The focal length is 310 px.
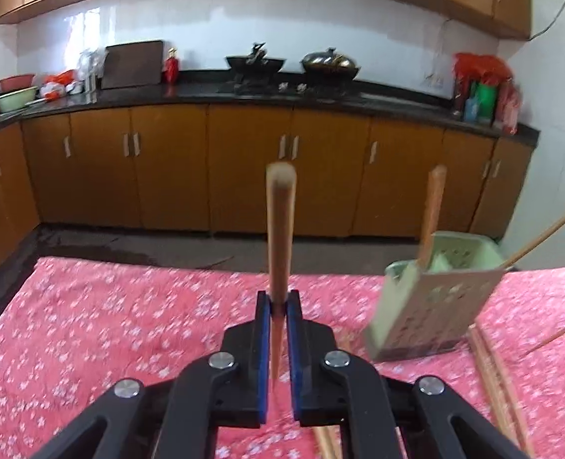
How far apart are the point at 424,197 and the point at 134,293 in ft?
5.158

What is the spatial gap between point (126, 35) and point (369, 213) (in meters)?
1.901

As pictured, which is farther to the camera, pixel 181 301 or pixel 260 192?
pixel 260 192

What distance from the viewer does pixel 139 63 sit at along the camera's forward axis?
1.563 metres

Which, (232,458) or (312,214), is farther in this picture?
(312,214)

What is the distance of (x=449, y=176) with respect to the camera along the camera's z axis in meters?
1.512

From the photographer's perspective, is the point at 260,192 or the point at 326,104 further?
the point at 260,192

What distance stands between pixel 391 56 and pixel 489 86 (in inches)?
27.91

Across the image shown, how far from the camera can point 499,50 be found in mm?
1579

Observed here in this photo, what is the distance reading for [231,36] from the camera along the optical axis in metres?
1.590

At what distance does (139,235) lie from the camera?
1633 millimetres

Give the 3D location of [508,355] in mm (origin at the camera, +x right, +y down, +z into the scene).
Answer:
(328, 183, 326)

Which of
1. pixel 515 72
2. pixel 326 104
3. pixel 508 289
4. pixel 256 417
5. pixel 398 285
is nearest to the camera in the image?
pixel 256 417

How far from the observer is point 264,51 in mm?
1286

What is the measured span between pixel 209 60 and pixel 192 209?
94.8 centimetres

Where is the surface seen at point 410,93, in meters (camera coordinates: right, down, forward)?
(0.873, -0.914, 1.799)

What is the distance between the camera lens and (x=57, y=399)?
224mm

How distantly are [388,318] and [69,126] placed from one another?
1.675 metres

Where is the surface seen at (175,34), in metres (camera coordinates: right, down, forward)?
(-0.666, -1.220, 1.550)

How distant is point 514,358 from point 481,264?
17.8 cm

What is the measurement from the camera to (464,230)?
5.589 feet

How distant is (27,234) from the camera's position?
55.04 inches

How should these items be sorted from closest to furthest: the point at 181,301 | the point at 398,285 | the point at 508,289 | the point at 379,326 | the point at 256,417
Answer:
1. the point at 256,417
2. the point at 398,285
3. the point at 379,326
4. the point at 181,301
5. the point at 508,289
